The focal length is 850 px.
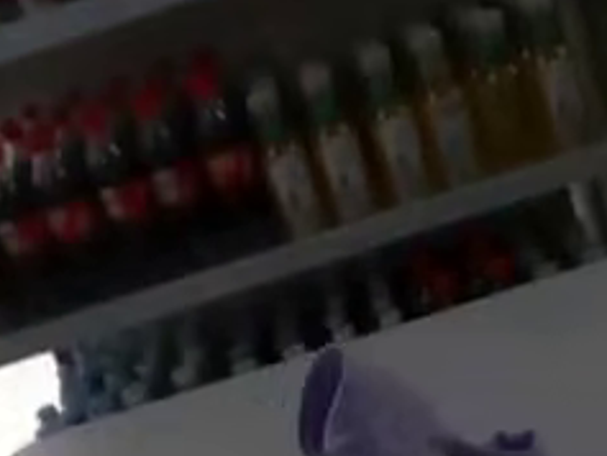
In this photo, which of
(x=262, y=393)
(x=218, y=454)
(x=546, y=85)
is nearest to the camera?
(x=218, y=454)

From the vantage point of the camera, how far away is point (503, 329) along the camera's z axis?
52.5 centimetres

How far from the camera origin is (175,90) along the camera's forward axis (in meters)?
1.150

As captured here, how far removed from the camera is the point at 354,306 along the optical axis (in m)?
1.250

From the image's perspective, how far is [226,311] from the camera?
1.358 meters

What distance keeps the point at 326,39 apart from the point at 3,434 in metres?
1.133

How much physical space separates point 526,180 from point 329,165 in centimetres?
25.3

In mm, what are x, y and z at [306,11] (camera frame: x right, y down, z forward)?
(8, -336, 1375)

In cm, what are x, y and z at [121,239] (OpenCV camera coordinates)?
(-23.4, 1.7, 112.6)

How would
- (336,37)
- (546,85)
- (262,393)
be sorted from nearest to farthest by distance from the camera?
(262,393) < (546,85) < (336,37)

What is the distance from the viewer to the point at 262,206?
3.683 feet

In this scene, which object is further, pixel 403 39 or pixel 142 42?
pixel 142 42

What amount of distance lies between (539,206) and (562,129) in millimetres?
248

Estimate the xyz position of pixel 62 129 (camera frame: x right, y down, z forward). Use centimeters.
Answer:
(-31.5, -12.7, 116.1)

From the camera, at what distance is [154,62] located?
1378 mm

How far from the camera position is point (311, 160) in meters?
1.103

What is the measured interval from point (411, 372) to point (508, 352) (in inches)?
2.38

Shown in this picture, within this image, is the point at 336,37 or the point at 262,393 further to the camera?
the point at 336,37

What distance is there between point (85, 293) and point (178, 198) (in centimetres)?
18.0

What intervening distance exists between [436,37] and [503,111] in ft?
0.414

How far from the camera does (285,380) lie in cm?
55.8

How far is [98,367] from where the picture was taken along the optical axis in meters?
1.361

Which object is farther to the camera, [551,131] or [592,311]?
[551,131]
